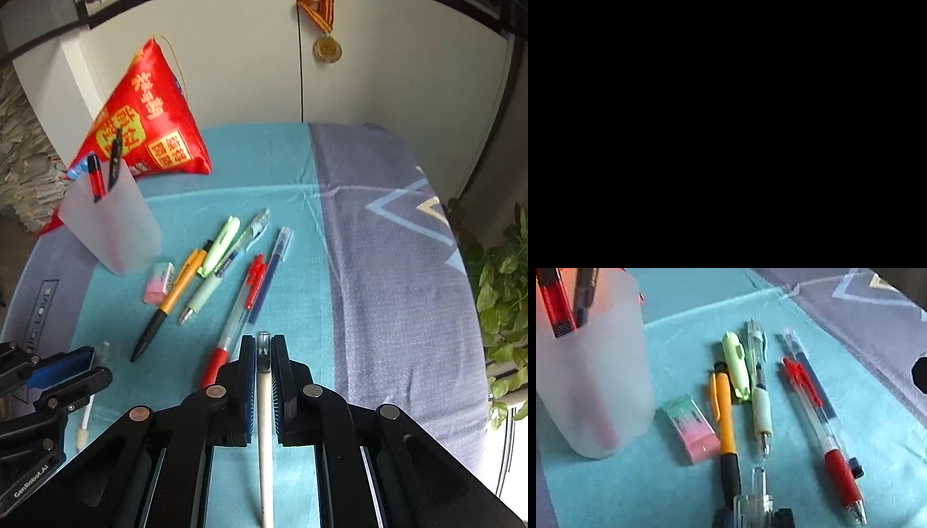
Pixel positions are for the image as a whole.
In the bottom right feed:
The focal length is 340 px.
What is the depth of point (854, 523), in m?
0.185
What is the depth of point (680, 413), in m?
0.209
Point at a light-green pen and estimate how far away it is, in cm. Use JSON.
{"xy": [762, 406], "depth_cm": 22.0}
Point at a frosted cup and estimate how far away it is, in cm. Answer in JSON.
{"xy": [590, 373], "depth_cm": 14.6}
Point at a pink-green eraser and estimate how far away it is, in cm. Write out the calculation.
Pixel: (692, 427)
Edges: (677, 437), (707, 422)
Apparent span = √((707 - 677)² + (437 - 422)²) = 34 px
Physical span ≈ 2.1 cm
Depth = focal length · physical span / apparent span = 340 · 2.1 / 34 = 21.0 cm
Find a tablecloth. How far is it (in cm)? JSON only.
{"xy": [894, 515], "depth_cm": 18.9}
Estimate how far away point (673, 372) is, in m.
0.244
